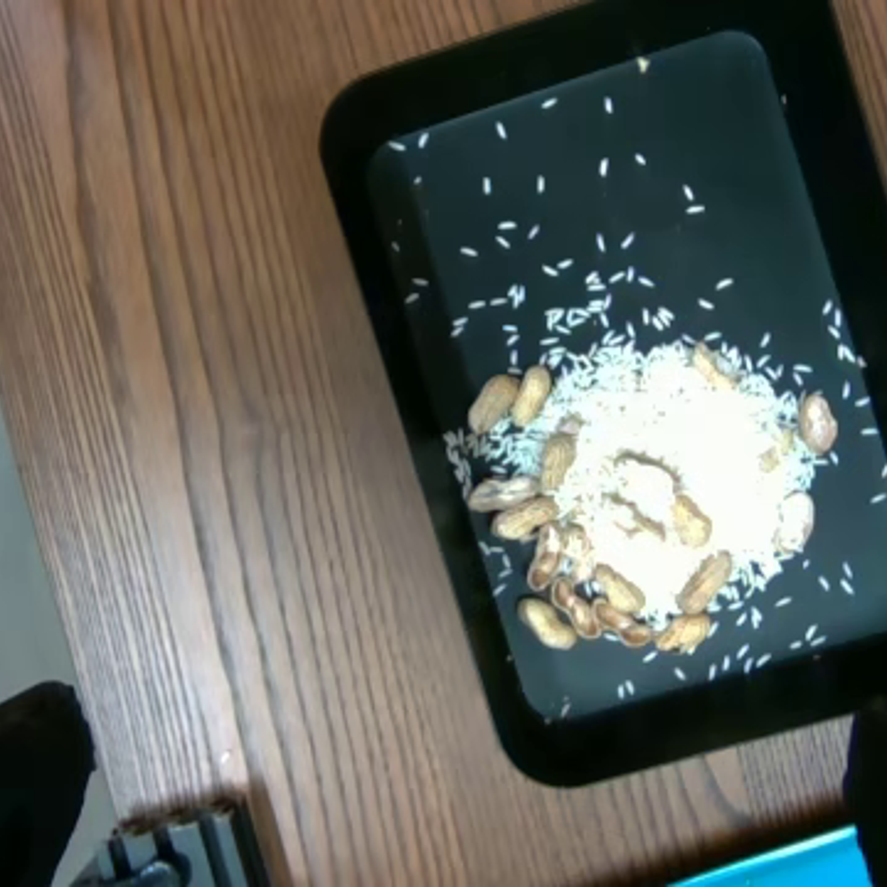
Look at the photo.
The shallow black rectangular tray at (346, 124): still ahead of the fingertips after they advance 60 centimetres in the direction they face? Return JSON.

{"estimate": false}

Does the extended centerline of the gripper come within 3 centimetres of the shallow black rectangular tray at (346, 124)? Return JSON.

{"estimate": false}

